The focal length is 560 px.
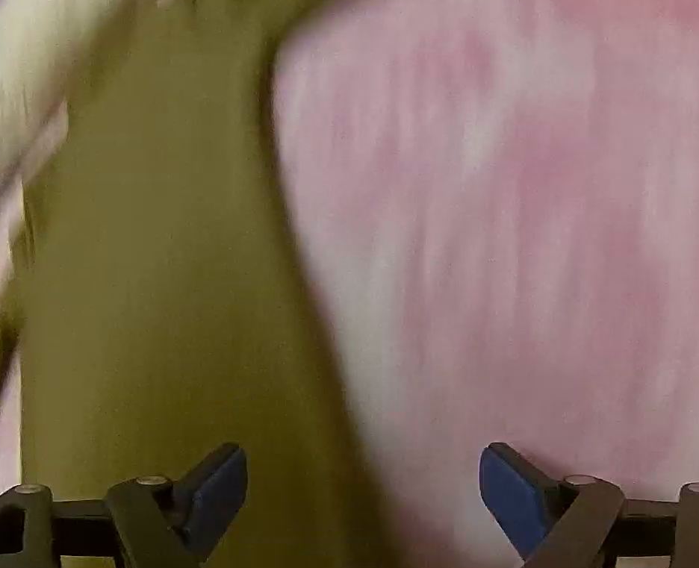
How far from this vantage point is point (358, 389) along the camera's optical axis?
19.7 cm

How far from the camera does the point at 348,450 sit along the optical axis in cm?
19.2

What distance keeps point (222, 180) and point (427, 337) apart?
0.494ft

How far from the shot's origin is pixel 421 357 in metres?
0.184

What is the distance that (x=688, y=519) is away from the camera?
0.073m

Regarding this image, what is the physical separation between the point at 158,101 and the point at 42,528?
1.146ft

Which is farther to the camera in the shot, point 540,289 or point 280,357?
point 280,357

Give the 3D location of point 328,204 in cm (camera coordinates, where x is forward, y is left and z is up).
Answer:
(23.3, 0.9, 3.3)

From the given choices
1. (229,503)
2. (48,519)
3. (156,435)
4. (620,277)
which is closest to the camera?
(48,519)

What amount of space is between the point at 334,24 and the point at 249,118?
2.59 inches

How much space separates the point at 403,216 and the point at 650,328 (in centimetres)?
9.8

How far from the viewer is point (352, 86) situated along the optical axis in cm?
24.4

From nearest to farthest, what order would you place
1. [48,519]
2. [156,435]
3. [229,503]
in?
[48,519] → [229,503] → [156,435]

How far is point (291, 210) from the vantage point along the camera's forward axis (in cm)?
24.6

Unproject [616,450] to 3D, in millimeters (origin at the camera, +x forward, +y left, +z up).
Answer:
(136, -73, -44)

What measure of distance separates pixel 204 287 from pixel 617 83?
7.98 inches

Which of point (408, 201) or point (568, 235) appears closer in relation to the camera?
point (568, 235)

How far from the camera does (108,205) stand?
0.376 meters

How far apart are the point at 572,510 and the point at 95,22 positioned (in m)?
0.616

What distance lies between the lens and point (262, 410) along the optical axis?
220mm

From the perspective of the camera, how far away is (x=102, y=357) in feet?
1.071

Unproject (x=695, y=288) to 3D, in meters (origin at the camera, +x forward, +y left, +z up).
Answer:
(0.133, -0.094, 0.000)

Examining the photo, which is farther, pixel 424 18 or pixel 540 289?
pixel 424 18
